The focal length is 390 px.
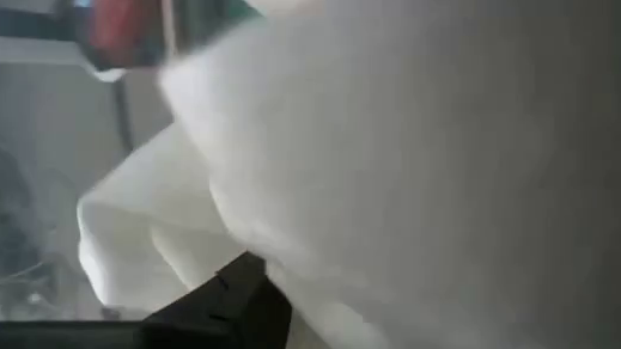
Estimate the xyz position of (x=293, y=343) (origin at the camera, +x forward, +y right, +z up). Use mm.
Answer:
(98, -4, -43)

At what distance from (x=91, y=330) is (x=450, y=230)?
0.077m

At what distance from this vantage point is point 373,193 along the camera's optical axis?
0.317 feet

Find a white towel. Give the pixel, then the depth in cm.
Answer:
(421, 164), 9.5 cm

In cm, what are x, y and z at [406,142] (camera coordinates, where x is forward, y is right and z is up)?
(9.6, 2.4, 0.8)

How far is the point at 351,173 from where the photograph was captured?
99 millimetres

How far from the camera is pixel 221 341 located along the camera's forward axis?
54 mm

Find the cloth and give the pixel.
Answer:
(299, 306)

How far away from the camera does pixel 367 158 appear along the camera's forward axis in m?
0.098

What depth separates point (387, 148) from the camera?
9.7 cm

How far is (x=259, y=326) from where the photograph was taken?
7.0 cm

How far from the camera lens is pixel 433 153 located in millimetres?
95

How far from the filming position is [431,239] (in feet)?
0.300
